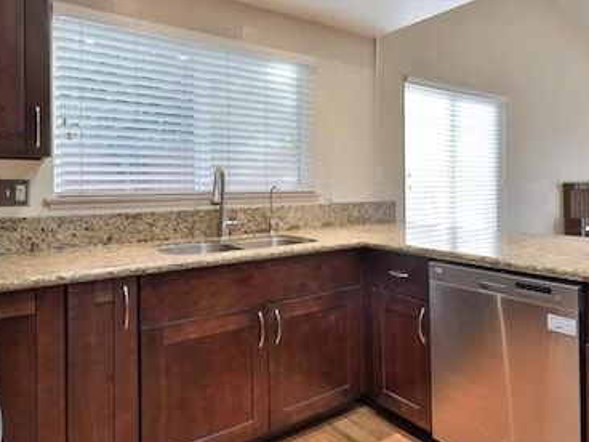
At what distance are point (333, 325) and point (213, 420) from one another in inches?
27.3

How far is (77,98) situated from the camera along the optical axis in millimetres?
2167

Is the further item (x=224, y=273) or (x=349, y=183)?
(x=349, y=183)

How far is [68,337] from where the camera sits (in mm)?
1642

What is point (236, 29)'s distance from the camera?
2.59 m

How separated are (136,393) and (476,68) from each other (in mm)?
3828

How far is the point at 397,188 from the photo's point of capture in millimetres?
3421

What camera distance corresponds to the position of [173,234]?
244 centimetres

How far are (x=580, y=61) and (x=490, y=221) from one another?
2814 mm

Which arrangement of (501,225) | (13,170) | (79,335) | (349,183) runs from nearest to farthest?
1. (79,335)
2. (13,170)
3. (349,183)
4. (501,225)

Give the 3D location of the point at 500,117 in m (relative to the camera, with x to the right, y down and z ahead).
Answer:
(2.04, -1.03, 4.28)

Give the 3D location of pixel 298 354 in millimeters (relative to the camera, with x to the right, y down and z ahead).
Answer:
(26, 625, 2189)

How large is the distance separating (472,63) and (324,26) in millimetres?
1824

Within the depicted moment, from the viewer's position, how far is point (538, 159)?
4696mm

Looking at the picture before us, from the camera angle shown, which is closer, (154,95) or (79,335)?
(79,335)

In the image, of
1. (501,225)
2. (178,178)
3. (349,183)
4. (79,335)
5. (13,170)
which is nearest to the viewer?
(79,335)

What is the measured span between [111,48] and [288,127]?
1.11 metres

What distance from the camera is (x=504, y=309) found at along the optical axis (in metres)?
1.71

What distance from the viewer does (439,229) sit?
2.78 meters

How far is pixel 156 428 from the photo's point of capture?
1834 mm

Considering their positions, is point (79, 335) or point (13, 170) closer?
point (79, 335)

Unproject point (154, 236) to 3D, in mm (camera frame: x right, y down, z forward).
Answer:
(-715, 70, 2390)

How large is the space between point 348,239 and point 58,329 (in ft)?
4.46
